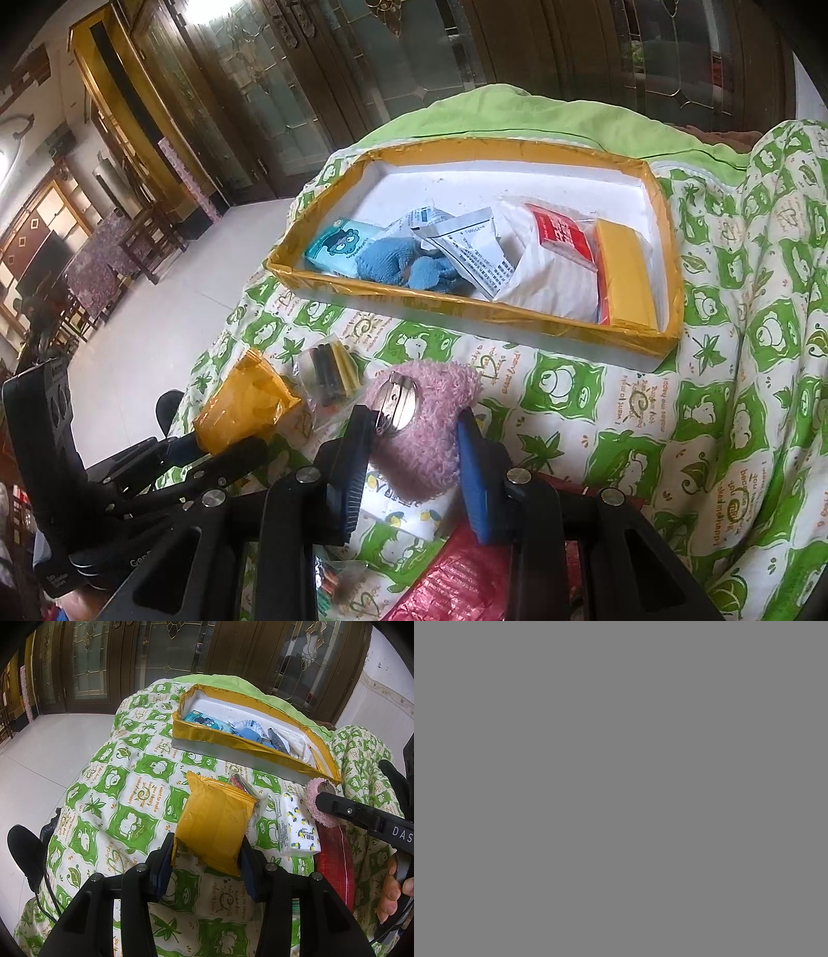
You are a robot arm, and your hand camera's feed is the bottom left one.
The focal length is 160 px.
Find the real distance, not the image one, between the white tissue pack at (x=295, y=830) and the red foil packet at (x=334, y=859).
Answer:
The distance is about 7.9 cm.
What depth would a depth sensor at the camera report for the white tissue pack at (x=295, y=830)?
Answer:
Around 14.4 cm.
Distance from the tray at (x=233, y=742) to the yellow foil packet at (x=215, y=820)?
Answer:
Around 11.2 cm.
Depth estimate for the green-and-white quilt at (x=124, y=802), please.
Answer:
I'd estimate 14.3 cm.
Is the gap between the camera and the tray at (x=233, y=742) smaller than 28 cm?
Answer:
yes
